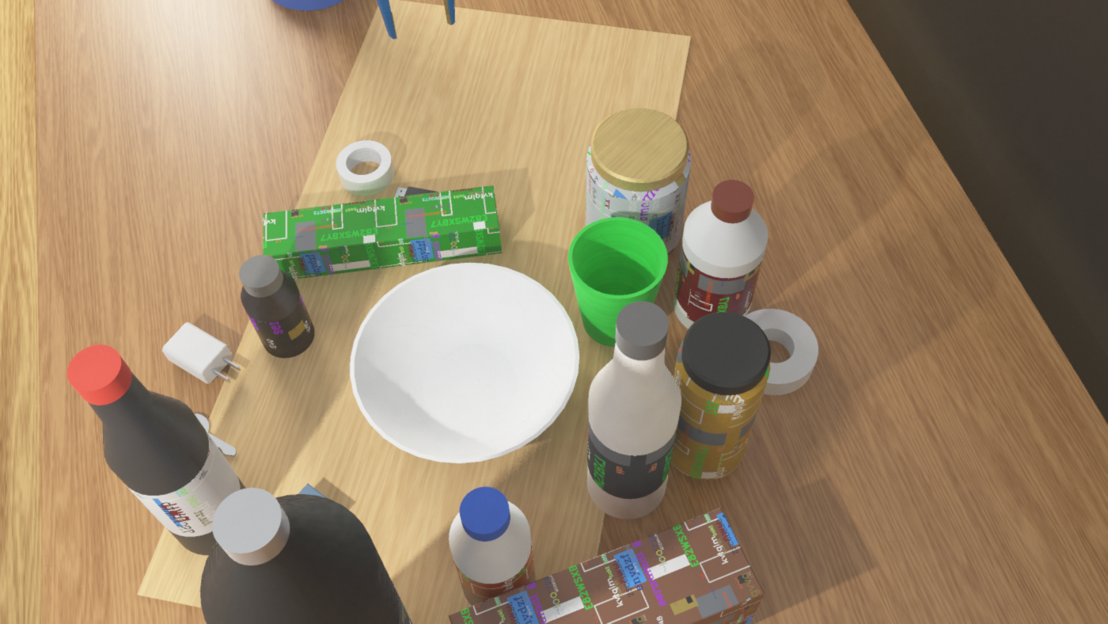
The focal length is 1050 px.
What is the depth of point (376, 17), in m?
1.069
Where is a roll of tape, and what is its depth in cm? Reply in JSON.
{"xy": [360, 156], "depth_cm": 96.0}
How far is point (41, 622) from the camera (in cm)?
135.4
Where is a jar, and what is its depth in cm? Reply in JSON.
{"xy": [639, 172], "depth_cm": 80.6}
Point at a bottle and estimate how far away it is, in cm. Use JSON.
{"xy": [294, 565], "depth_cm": 47.7}
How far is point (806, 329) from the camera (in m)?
0.843
